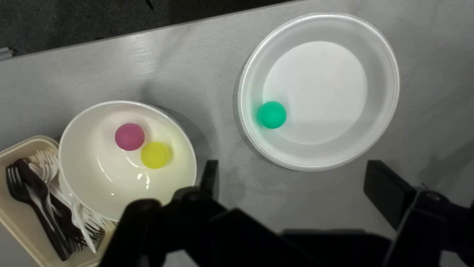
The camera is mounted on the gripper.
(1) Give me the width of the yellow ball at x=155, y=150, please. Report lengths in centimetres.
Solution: 4.1 cm.
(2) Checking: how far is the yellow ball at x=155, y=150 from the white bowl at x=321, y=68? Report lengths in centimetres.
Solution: 26.6 cm.
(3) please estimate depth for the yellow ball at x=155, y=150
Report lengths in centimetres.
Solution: 39.0 cm.
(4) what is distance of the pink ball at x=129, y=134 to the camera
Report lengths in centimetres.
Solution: 37.3 cm.
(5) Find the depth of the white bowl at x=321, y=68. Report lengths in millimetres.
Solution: 389 mm.
